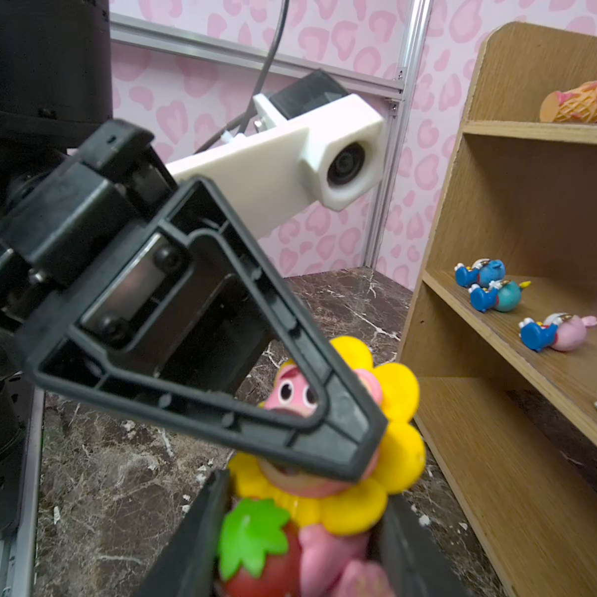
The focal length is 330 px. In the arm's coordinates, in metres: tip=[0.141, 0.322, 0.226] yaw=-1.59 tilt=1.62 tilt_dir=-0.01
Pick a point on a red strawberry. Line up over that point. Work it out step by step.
Red strawberry: at (261, 563)
Spot straight below the gripper: (299, 490)
Offset right in the image ≈ -0.008 m
Offset up in the image ≈ -0.027 m
Image right, in the arm's axes = (cos(yaw), sin(yaw)) = (cos(-1.59), sin(-1.59)) = (-0.019, -1.000)
Image up, in the arm's axes = (-sin(yaw), cos(yaw)) = (1.000, -0.019)
Move = offset right × image right + offset up × image up = -0.008 × (-0.019, -1.000) + (-0.027) × (1.000, -0.019) = (-0.027, 0.009) m
Target = tip + move = (0.141, 0.322) + (-0.027, 0.009) = (0.114, 0.331) m
Length of the move = √((-0.027)² + 0.009²) = 0.028 m
Already lined up (within 0.02 m)? 0.028 ≥ 0.02, so no
